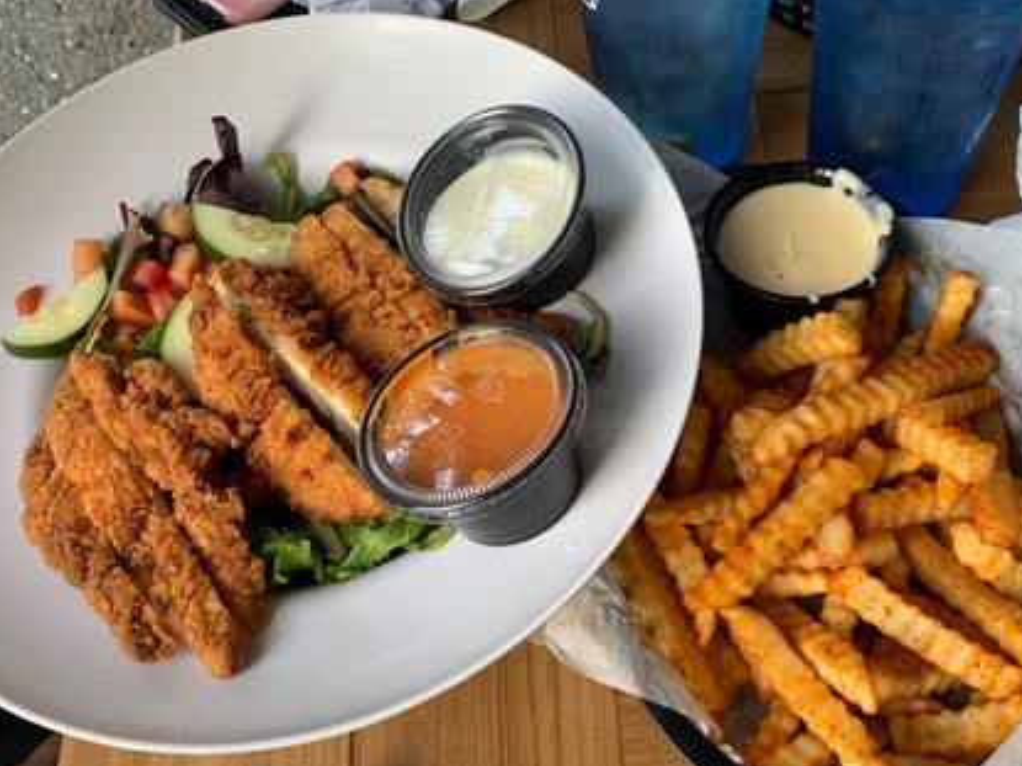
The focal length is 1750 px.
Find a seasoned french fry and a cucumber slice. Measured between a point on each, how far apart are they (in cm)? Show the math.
Seasoned french fry: pixel (828, 722), depth ≈ 49.5 cm
Cucumber slice: pixel (60, 321), depth ≈ 65.3 cm
Difference in the image plane ≈ 28.8 cm
Depth difference = 65.3 − 49.5 = 15.8 cm
Straight-line distance = √(difference in the image plane² + depth difference²) = √(28.8² + 15.8²) = 32.8 cm
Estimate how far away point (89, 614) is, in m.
0.577
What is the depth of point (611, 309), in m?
0.594
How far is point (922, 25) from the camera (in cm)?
58.1
